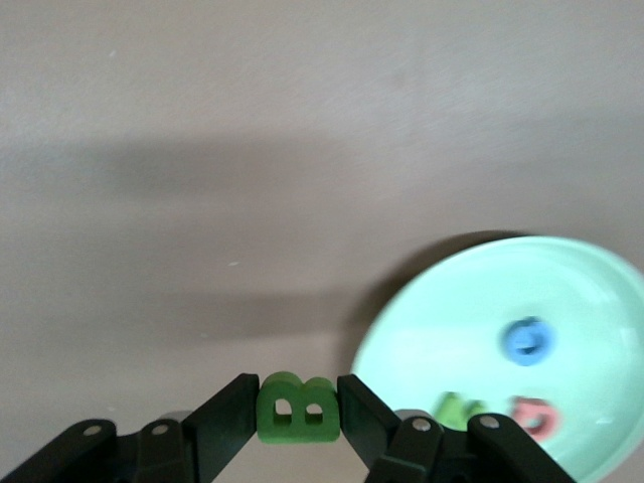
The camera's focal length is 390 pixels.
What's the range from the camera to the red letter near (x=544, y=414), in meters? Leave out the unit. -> 0.267
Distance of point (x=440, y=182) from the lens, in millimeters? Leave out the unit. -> 227
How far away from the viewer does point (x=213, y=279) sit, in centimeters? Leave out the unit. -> 23.6
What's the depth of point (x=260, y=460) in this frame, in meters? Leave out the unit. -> 0.274
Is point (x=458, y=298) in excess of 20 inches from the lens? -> no
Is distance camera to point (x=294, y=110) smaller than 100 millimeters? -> no
